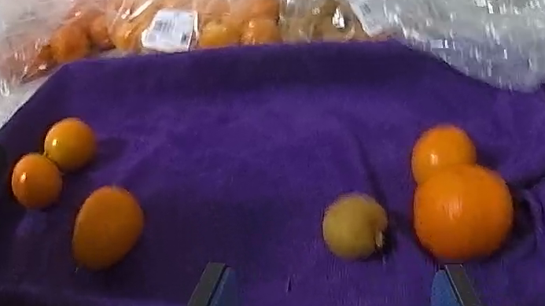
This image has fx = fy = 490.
What depth would a depth sensor at the camera report for the yellow-green fruit at (355,225)?
Answer: 19.9 cm.
What does the yellow-green fruit at (355,225) measure across?
Answer: 2.7 cm.
For this image, determine the depth of the larger orange at (463,211).
Answer: 18.5 cm.
